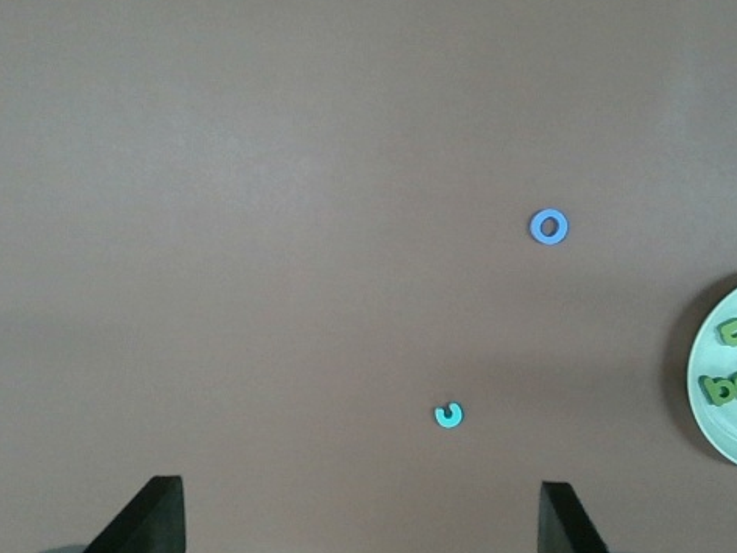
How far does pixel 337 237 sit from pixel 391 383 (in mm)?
150

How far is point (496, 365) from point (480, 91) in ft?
0.847

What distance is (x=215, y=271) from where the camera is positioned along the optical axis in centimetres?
58.5

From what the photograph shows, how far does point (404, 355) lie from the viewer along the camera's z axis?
1.905ft

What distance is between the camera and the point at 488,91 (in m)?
0.552

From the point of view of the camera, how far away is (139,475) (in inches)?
23.98

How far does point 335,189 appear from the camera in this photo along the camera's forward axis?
570mm

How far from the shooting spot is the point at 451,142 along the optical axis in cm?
55.9

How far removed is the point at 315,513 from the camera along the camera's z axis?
0.601m

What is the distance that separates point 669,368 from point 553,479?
0.155m

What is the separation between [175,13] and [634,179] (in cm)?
45.2

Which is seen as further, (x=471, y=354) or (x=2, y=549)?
(x=2, y=549)

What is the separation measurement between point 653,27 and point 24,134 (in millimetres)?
594

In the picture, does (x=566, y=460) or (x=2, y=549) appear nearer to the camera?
(x=566, y=460)

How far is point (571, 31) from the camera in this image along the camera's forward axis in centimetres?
54.2

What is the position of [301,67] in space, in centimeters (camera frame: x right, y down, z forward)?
(-6.1, -19.2, 56.2)

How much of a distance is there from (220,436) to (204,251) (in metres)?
0.183

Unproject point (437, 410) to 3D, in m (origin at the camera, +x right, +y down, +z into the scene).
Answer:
(0.067, 0.130, 0.581)

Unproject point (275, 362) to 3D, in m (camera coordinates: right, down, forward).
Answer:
(-0.090, 0.083, 0.589)

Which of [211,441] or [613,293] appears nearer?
[613,293]

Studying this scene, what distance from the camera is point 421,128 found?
1.836 feet
